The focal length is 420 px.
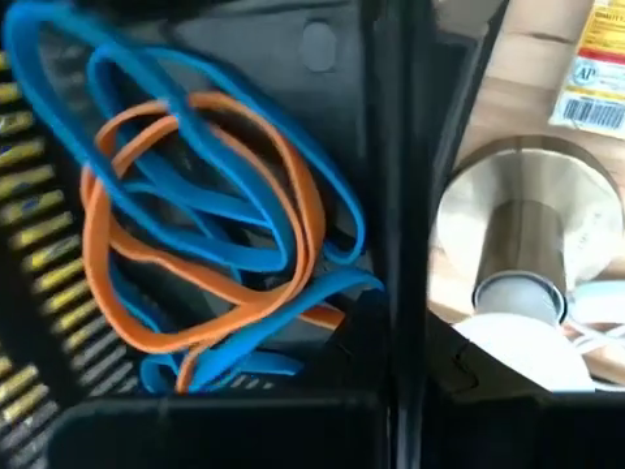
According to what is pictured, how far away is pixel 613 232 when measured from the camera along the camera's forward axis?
209 millimetres

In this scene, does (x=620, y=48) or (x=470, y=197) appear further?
(x=470, y=197)

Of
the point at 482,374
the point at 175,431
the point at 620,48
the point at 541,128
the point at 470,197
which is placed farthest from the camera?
the point at 470,197

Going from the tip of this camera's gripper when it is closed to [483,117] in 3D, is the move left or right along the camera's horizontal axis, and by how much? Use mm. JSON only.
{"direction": "right", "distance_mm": 73}

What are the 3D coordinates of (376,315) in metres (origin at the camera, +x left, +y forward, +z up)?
(-0.013, 0.086, -0.017)

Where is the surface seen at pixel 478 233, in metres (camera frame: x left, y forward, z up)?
(-0.100, 0.247, 0.000)

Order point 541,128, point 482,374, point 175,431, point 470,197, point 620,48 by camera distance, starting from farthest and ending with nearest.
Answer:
point 470,197, point 541,128, point 620,48, point 482,374, point 175,431

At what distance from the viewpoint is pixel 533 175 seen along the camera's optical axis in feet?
0.691

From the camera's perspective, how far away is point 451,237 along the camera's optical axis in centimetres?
25.8

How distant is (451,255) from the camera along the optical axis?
270 millimetres

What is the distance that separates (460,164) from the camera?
23.5 centimetres

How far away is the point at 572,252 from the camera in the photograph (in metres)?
0.223

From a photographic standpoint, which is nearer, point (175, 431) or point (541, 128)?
point (175, 431)

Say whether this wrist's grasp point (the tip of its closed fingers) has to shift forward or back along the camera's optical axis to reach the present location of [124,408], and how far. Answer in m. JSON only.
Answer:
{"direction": "back", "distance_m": 0.072}

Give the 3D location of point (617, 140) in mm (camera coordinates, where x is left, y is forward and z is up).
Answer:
(-153, 198, 47)

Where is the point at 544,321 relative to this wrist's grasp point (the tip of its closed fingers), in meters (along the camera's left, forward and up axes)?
(-0.073, 0.051, -0.014)

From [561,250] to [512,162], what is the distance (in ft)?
0.170

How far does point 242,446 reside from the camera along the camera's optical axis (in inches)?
1.43

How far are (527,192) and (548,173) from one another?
0.048 feet

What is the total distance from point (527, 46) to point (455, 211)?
9.4 cm

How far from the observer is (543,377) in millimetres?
137

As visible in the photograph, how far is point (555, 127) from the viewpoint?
20.7 centimetres

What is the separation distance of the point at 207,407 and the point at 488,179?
0.221 m

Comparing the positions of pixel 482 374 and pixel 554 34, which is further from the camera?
pixel 554 34

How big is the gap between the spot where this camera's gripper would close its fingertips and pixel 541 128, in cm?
16.2

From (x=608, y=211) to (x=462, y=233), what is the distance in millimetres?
78
